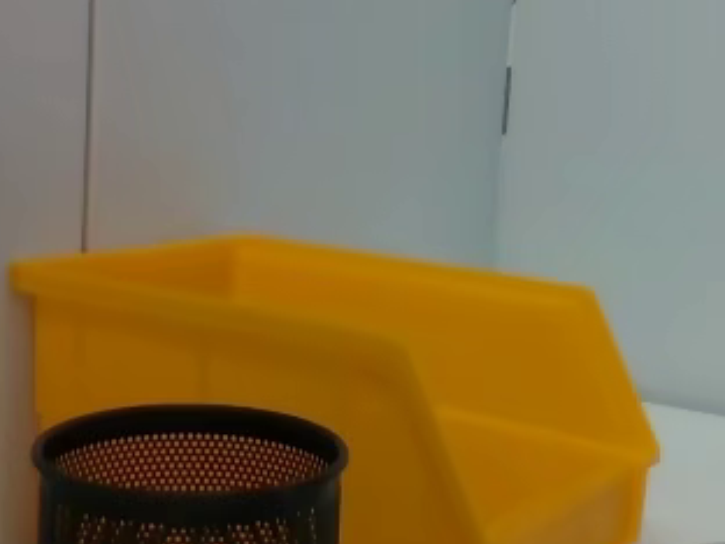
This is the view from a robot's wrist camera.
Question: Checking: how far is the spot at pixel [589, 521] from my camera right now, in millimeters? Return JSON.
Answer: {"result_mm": 508}

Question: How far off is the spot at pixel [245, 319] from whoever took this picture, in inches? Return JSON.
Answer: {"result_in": 19}

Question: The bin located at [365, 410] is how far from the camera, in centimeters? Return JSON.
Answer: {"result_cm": 46}

